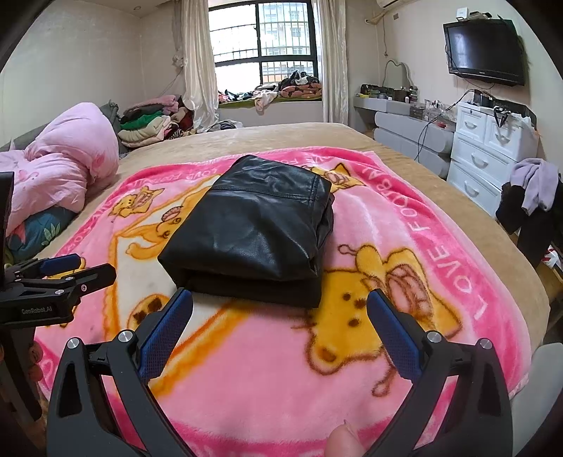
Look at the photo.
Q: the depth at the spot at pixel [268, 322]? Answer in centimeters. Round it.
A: The depth is 23 centimeters.
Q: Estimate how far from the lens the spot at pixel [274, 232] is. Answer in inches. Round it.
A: 9 inches, roughly.
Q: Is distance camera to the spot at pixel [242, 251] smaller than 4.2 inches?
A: no
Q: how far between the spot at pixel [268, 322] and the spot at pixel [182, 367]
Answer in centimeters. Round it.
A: About 11 centimeters, straight-line.
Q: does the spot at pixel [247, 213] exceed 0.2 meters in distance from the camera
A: yes
